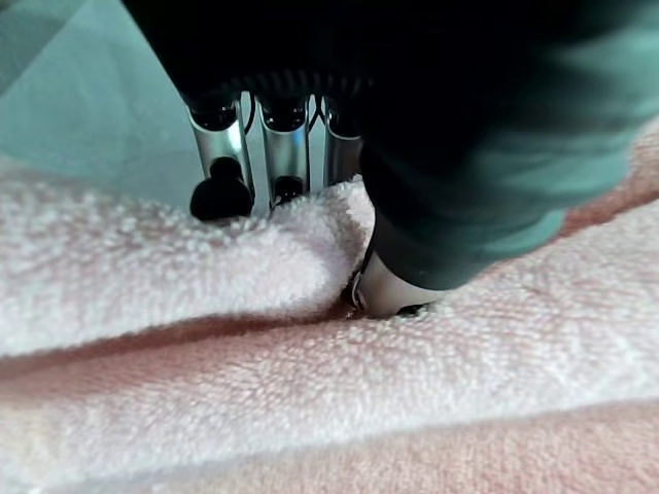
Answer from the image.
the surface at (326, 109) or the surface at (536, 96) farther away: the surface at (326, 109)
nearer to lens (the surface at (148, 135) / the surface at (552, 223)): the surface at (552, 223)
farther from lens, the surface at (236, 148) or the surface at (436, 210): the surface at (236, 148)
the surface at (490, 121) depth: 5.0 centimetres
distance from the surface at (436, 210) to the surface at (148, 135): 20.2 centimetres
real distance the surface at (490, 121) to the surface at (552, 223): 3.4 centimetres
